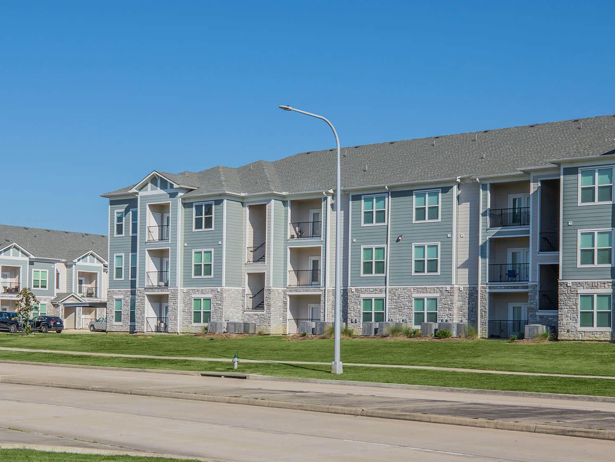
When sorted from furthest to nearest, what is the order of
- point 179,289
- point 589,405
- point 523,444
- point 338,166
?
point 179,289 → point 338,166 → point 589,405 → point 523,444

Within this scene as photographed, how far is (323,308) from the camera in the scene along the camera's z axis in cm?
5697

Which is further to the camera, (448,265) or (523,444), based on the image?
(448,265)

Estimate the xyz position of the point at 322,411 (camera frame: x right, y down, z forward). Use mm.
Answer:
(350, 4258, 20843)

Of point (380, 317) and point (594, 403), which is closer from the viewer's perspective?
point (594, 403)

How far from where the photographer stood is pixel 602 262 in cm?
4516

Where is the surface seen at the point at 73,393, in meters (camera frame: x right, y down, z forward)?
(-6.64, 4.63, 25.17)

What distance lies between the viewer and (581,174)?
1821 inches

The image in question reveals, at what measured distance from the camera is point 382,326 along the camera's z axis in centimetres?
5313

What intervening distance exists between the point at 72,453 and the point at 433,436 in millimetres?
6841

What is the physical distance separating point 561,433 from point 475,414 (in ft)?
8.08

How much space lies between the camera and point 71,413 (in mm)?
19751

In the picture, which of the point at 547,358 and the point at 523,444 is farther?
the point at 547,358

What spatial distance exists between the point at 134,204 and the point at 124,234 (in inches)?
95.2

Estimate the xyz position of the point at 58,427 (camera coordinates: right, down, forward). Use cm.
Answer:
(-475, 375, 1691)

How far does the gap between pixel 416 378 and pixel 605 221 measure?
19822 mm

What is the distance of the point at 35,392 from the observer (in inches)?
1002

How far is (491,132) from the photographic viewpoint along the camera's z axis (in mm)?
56205

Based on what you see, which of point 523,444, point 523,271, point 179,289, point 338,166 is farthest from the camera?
point 179,289

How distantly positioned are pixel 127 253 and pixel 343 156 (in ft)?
59.6

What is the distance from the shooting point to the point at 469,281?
169ft

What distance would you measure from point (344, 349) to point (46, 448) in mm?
30421

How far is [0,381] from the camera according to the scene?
29.6 meters
